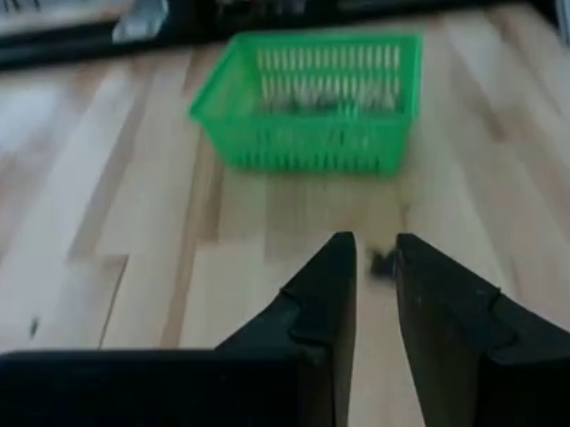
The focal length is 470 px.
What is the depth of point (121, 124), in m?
0.407
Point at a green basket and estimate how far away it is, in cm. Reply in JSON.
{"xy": [347, 69], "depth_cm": 38.0}
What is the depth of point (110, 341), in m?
0.251
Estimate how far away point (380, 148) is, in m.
0.301
